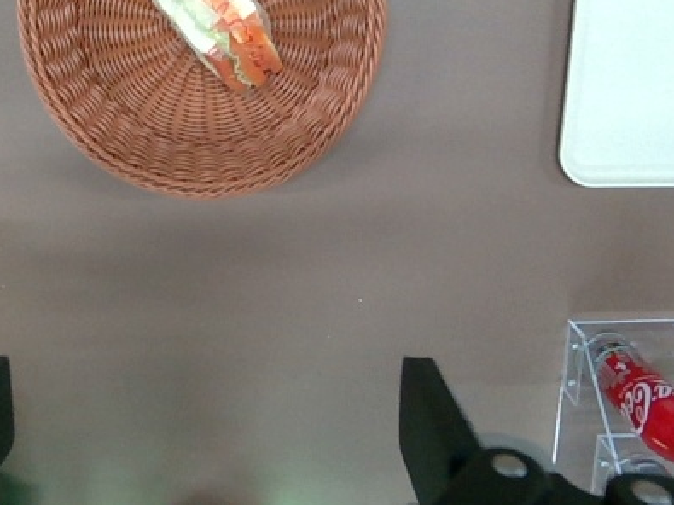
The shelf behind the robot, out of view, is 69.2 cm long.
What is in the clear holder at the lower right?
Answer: A red cola bottle
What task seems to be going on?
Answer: A gripper seems to be picking up or placing food and drink items on a table.
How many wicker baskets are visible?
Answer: One
In the wrist camera's image, what's the vertical gap between the basket at [79, 79] and the gripper's pointing direction? No need to be exact.
Answer: 5 cm up
How far is it, along the gripper's heading, from the fingertips to the basket at [79, 79]? No need to be exact.
Answer: roughly 42 cm
I want to know how far the sandwich at [205, 11] is from the camera. No need to be exact.
Answer: roughly 46 cm
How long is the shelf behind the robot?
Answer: The shelf is 69.2 cm long.
